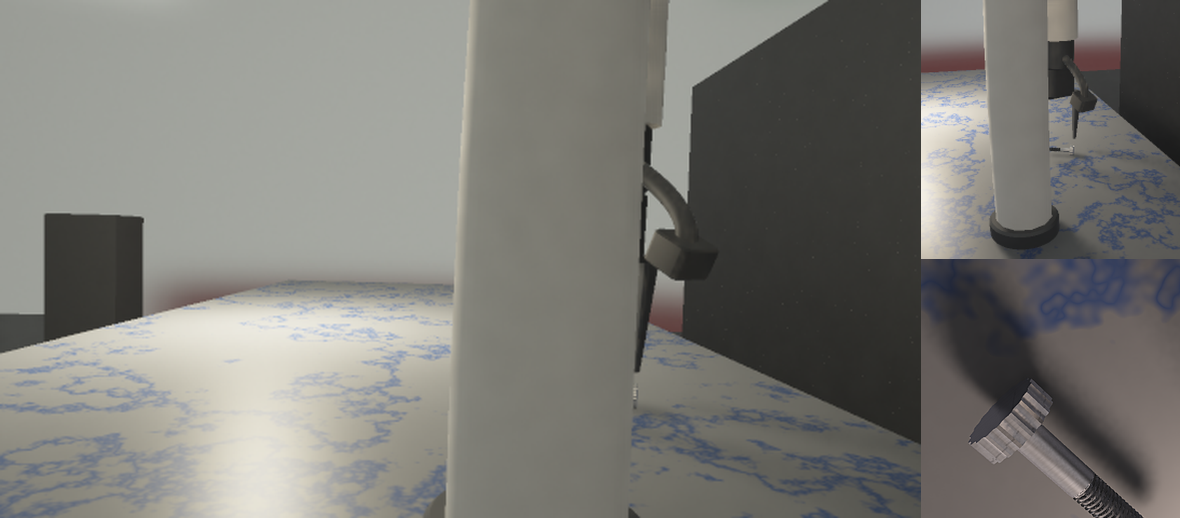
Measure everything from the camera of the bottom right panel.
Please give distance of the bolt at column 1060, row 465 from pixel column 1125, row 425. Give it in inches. About 0.8 in
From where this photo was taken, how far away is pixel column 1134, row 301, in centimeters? About 11.2 cm
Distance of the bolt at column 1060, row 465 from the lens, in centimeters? About 11.6 cm
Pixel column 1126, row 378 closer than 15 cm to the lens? Yes
